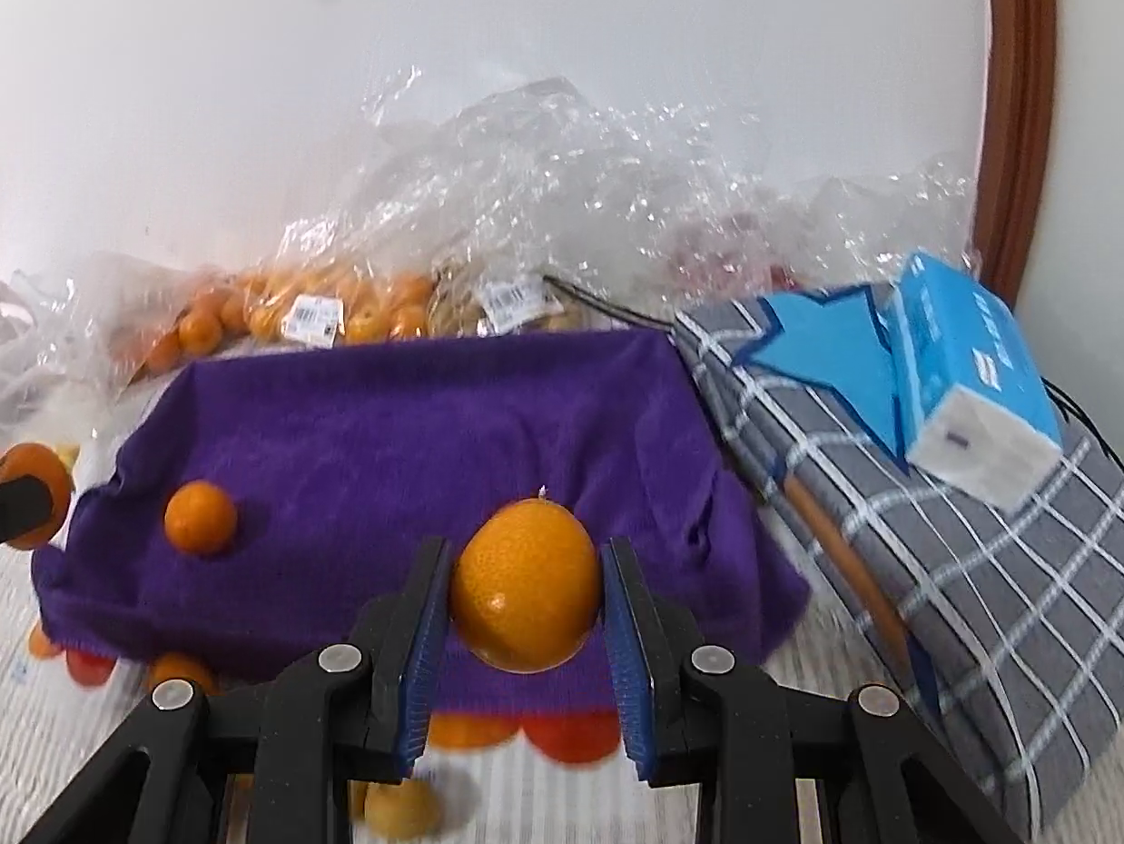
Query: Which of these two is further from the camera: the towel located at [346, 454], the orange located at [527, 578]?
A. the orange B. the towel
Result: B.
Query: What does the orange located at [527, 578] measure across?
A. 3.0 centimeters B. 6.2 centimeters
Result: A.
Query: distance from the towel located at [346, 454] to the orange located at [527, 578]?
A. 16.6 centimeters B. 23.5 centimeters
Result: B.
